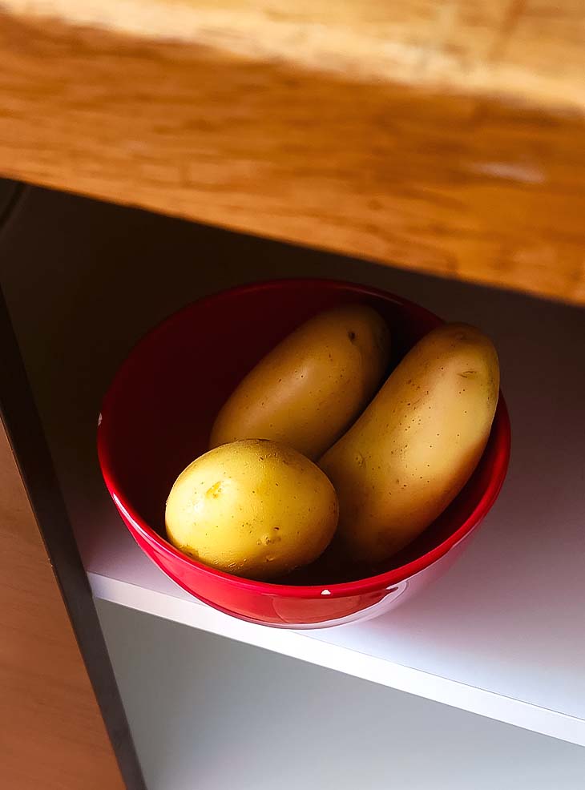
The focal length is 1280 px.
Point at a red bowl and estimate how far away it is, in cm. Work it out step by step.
Location: (187, 411)
Opposite edges: (133, 353), (437, 574)
Span in the image = sqrt((437 - 133)^2 + (574 - 353)^2) = 376 px
Physical span ≈ 17.1 cm
Distance = focal length * physical span / span in the image = 1280 * 17.1 / 376 = 58.2 cm
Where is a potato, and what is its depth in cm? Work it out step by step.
Location: (414, 442)
Opposite edges: (348, 554), (480, 332)
Span in the image = sqrt((480 - 348)^2 + (554 - 332)^2) = 258 px
Physical span ≈ 10.5 cm
Distance = focal length * physical span / span in the image = 1280 * 10.5 / 258 = 52.1 cm
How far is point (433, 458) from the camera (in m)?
0.51
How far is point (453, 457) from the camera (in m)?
0.51
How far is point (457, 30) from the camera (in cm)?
35.1
